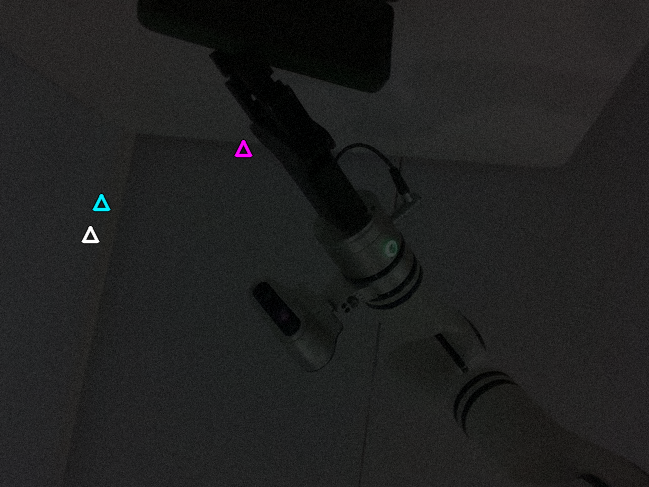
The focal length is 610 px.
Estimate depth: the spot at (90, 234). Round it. Approximately 0.79 m.
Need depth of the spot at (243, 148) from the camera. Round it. Approximately 0.82 m.
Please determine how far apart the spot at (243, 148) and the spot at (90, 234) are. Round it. Approximately 0.23 m.
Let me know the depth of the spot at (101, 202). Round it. Approximately 0.80 m.
